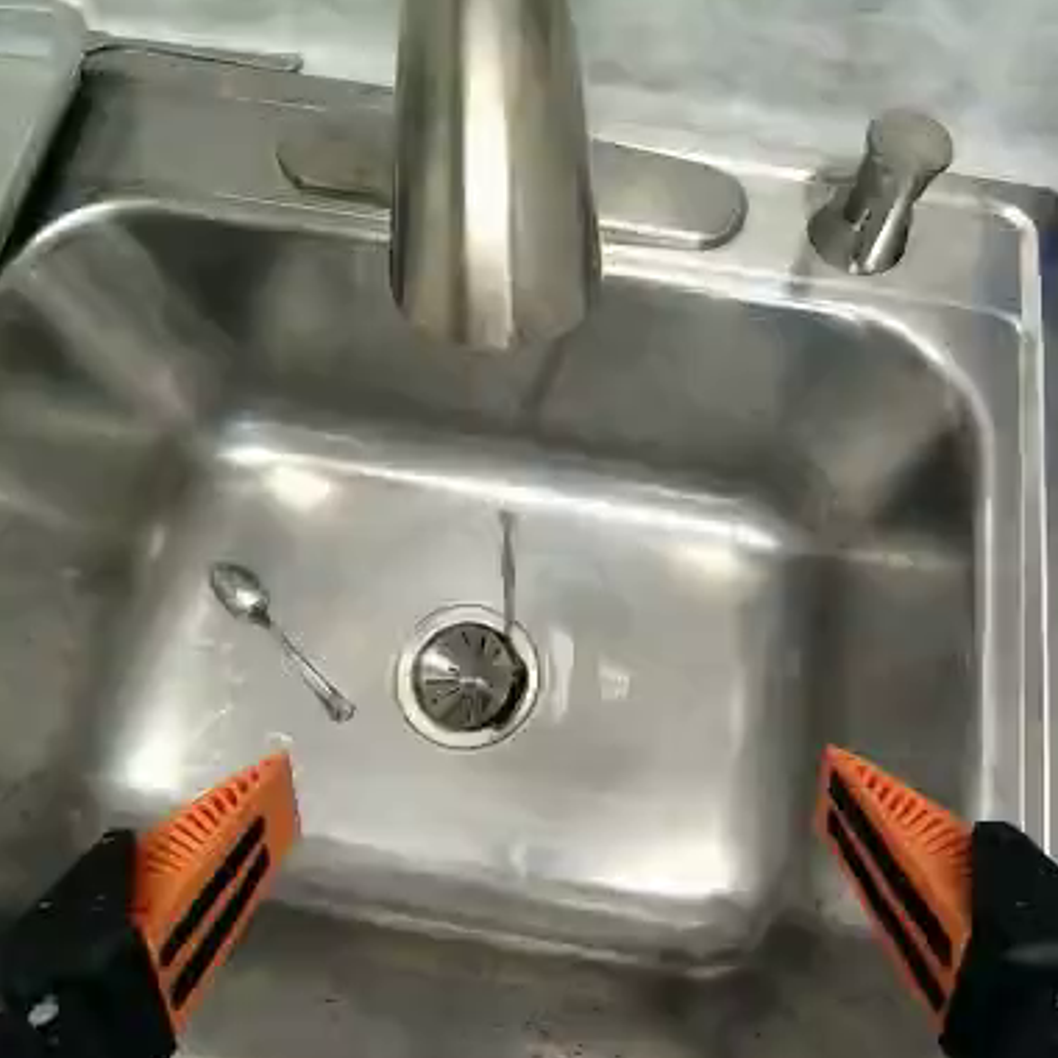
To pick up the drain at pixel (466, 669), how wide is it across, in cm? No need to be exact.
11 centimeters.
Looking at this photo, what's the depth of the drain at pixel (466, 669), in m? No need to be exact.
0.53 meters.
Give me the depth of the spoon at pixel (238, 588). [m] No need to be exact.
0.52 meters.
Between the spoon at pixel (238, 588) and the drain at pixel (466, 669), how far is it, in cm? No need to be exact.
19 centimeters.
